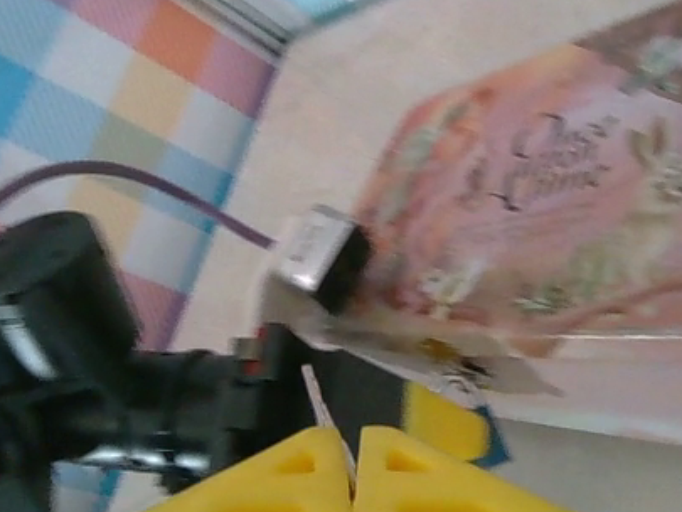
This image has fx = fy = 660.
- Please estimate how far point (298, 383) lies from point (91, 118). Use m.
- Looks like 0.637 metres.
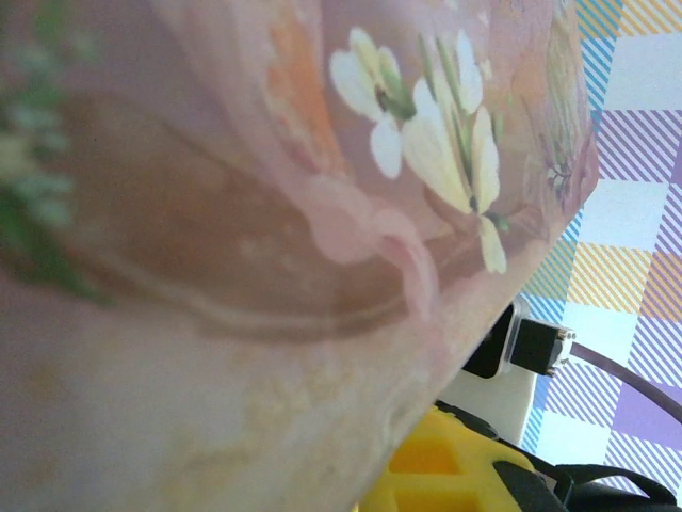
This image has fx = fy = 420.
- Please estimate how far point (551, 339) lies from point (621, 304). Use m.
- Looks like 0.478 metres.
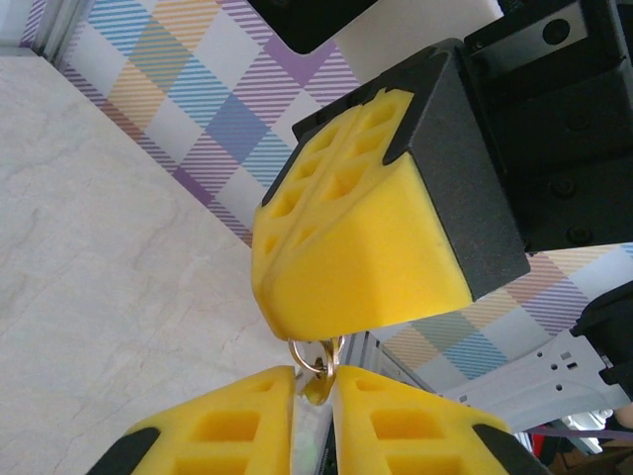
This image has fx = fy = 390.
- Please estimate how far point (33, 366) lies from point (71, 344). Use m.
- Looks like 0.039 metres.
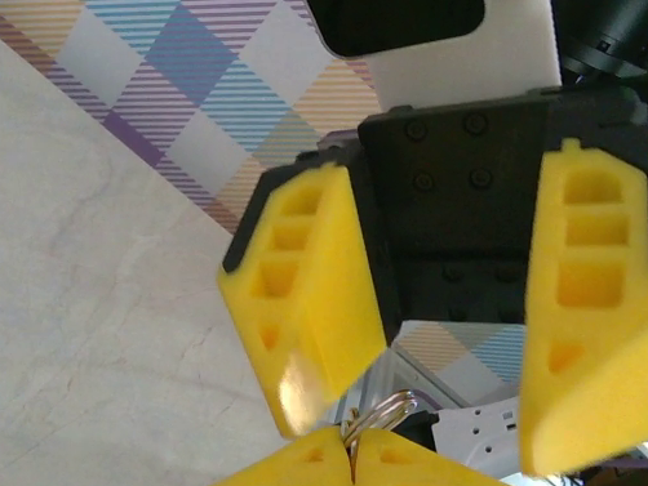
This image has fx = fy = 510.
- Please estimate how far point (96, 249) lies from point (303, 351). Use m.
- Looks like 0.472 metres.
